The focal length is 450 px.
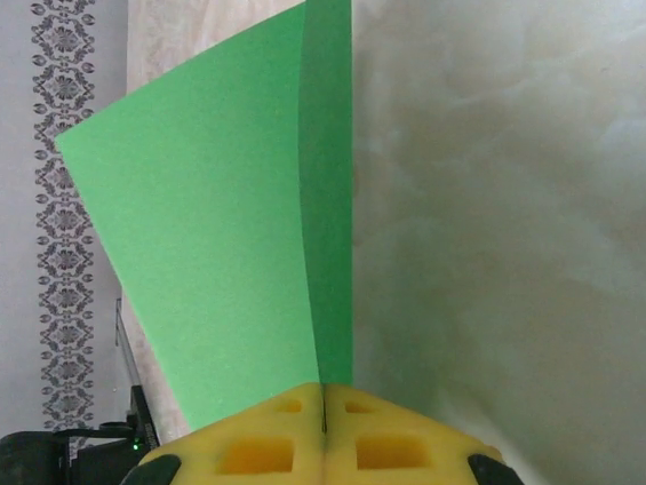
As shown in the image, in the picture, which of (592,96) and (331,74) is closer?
(592,96)

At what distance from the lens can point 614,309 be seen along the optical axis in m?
0.075

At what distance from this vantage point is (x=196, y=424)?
0.400 ft

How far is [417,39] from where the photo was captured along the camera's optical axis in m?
0.113

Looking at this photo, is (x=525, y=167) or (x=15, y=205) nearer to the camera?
(x=525, y=167)

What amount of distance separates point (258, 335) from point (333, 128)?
0.054m

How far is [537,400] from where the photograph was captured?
8.7 centimetres

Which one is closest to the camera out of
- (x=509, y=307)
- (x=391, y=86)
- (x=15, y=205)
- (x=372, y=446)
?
(x=372, y=446)

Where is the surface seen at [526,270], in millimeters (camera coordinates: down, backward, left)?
(6, -89, -40)

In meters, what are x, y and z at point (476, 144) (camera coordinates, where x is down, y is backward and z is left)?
(-0.021, -0.098, -0.033)

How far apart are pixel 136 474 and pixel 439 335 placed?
73 mm

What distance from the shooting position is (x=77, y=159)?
0.108 meters

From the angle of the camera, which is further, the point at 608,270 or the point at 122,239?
the point at 122,239

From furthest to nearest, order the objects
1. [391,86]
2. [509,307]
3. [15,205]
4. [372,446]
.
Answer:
[15,205], [391,86], [509,307], [372,446]

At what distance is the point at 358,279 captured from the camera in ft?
0.453

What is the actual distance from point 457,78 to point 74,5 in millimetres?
627

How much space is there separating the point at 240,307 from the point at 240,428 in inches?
1.57

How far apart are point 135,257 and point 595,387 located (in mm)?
102

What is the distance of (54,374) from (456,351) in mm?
735

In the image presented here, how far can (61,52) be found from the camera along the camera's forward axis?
1.849ft

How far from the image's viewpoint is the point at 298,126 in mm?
95

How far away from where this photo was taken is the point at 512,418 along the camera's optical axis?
9.2cm

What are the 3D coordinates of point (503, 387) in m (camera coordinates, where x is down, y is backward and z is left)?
(0.030, -0.094, -0.038)
